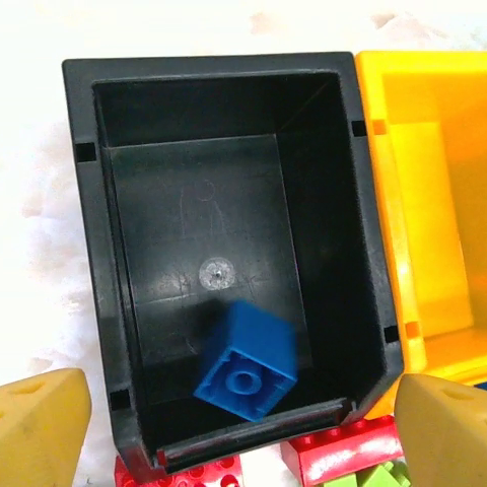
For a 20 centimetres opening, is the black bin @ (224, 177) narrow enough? yep
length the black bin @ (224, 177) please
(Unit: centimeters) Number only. 18.0
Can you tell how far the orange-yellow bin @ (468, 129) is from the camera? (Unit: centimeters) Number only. 25.2
